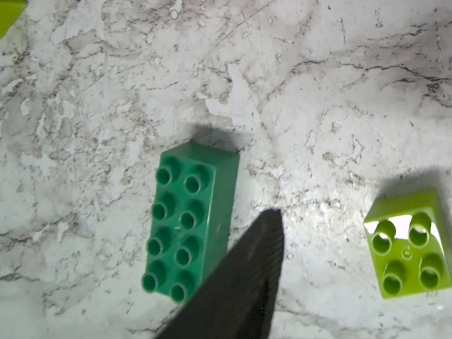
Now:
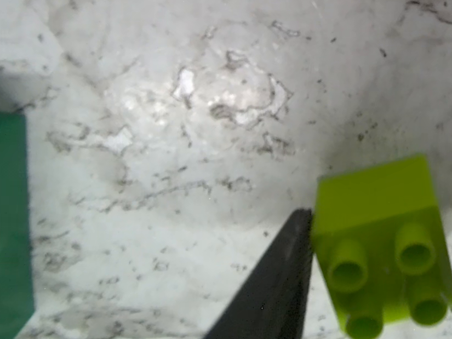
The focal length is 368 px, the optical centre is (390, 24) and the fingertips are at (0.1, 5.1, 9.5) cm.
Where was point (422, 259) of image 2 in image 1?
[422, 240]
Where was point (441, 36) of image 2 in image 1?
[443, 115]
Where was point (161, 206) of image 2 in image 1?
[294, 214]
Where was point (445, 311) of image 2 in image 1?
[438, 282]
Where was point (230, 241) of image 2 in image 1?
[328, 242]
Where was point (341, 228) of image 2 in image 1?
[378, 219]
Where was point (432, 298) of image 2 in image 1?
[430, 271]
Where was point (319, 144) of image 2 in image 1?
[378, 180]
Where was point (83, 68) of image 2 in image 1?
[267, 130]
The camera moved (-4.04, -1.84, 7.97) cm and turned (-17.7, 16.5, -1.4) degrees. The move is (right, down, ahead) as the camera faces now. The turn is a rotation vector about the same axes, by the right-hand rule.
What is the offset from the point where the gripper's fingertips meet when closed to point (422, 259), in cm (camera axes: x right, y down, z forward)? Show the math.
Same point in image 1: (422, 240)
Lens distortion: small
With the camera's turn undone = (422, 240) rotated by (17.7, -16.5, 1.4) degrees = (313, 108)
Parallax in y = 108 - 259 = -151 px
Pixels from centre = 108 - 24 = 84 px
Depth = (focal length * move down - pixels from centre * move ahead) / parallax = (368 * (-1.84) - 84 * 7.97) / (-151) = (-677.12 - 669.48) / (-151) = -1346.6 / (-151) = 8.9 cm
Right of the camera ≈ 0.8 cm
Down from the camera ≈ 5.3 cm
From the fingertips = (right, down, depth) - fingertips = (0.8, 5.3, 8.9) - (0.1, 5.1, 9.5) = (0.7, 0.2, -0.6) cm
Between the fingers? yes
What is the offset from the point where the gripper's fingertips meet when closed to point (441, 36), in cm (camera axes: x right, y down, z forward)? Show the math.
Same point in image 1: (443, 115)
Lens distortion: small
With the camera's turn undone = (443, 115) rotated by (17.7, -16.5, 1.4) degrees = (335, -1)
Parallax in x = 335 - 441 = -106 px
Pixels from centre = 335 - 390 = -55 px
Depth = (focal length * move right - pixels from centre * move ahead) / parallax = (368 * (-4.04) - (-55) * 7.97) / (-106) = (-1486.72 - (-438.35)) / (-106) = -1048.37 / (-106) = 9.9 cm
Right of the camera = (x - centre x) * depth / focal length = (441 - 390) * 9.9 / 368 = 1.4 cm
Down from the camera = (y - centre y) * depth / focal length = (36 - 24) * 9.9 / 368 = 0.3 cm
From the fingertips = (right, down, depth) - fingertips = (1.4, 0.3, 9.9) - (0.1, 5.1, 9.5) = (1.3, -4.8, 0.4) cm
Between the fingers? no
